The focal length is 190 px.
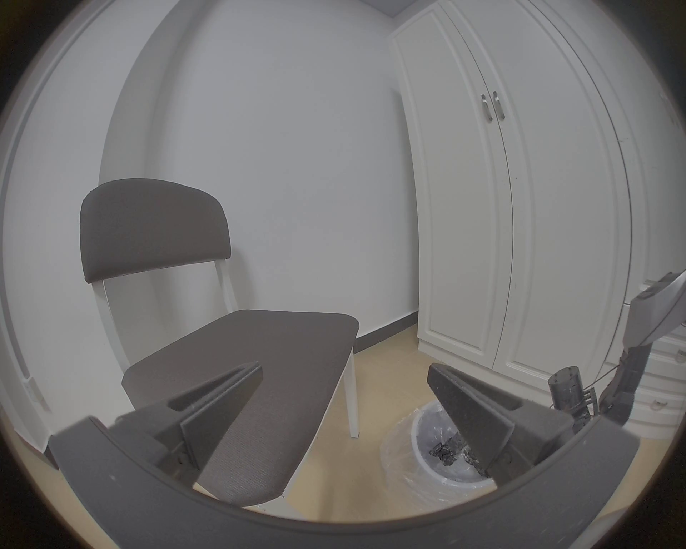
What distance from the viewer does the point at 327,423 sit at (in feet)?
1.75

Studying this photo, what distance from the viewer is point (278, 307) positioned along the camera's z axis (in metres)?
0.71

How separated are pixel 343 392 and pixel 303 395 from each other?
60.2cm

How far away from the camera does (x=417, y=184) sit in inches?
28.64

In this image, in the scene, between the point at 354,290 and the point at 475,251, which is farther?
the point at 354,290

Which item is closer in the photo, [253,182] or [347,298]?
[253,182]

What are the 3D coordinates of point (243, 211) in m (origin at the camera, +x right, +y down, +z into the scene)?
(-0.358, -0.225, 0.591)

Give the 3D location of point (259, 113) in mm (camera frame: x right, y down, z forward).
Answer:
(-326, -632, 538)

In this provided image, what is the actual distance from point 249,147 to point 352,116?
531 mm

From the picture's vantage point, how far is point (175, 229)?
319mm

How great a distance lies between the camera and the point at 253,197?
60.3 centimetres

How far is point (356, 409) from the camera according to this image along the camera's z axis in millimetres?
453

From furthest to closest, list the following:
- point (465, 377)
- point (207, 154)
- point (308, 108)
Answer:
point (308, 108)
point (207, 154)
point (465, 377)

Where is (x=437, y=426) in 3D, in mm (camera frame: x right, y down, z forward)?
(231, 370, 335)

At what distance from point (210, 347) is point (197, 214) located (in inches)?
12.82

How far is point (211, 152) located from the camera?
0.49 m

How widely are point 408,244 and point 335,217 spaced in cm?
49.4

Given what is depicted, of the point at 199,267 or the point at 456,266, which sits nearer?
the point at 199,267

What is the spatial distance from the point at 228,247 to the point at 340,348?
0.43 metres

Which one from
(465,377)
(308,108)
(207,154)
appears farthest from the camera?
(308,108)

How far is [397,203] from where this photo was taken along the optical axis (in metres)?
0.95

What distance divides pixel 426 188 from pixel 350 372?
29.48 inches

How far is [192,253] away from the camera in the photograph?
36.2 centimetres
